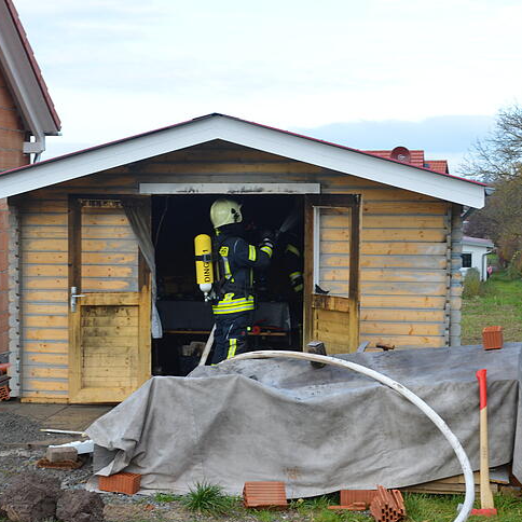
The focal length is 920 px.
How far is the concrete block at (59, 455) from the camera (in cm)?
779.3
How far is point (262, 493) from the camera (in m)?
6.855
